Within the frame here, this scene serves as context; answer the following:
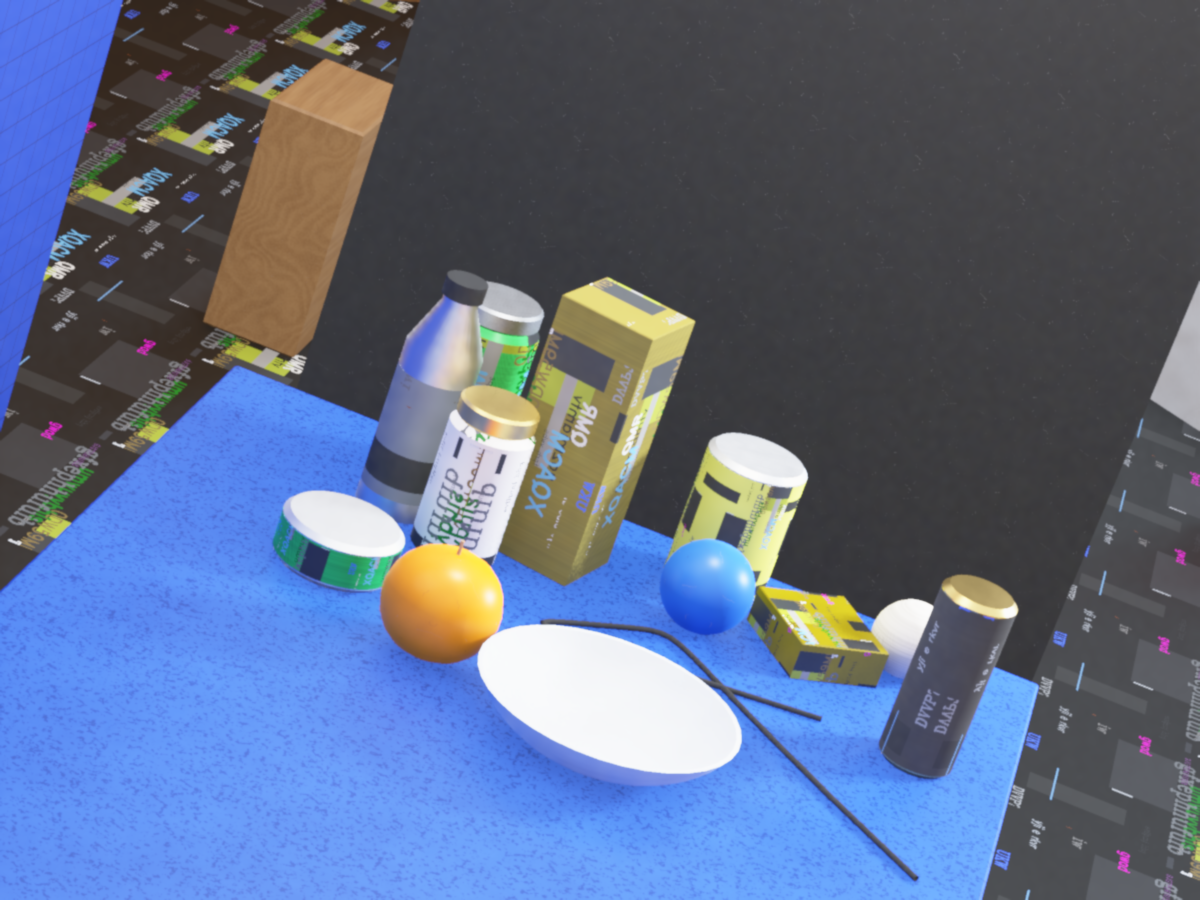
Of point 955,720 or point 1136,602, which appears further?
point 1136,602

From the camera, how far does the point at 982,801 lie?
2.411 m

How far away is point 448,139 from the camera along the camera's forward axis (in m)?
2.915

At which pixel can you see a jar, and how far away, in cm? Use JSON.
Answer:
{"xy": [477, 472], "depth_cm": 243.4}

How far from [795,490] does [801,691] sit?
0.147m

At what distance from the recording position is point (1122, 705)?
16.558 feet

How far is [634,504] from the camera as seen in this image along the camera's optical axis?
2982 millimetres

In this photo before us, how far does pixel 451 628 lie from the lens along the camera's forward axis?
2.294m

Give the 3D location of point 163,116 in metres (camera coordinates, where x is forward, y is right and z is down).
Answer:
(5.973, -0.729, -0.557)

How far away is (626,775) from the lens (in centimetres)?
221.8

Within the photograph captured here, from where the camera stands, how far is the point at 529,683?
2.327 metres

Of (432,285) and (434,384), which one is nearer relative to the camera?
(434,384)

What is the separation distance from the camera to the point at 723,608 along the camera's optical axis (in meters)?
2.471

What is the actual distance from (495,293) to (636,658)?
325 mm

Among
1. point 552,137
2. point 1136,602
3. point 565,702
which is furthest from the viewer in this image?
point 1136,602

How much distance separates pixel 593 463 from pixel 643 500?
0.510 metres

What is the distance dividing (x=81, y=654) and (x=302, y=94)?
3.024 metres

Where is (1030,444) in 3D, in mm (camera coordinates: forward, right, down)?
(2891, 348, -4)
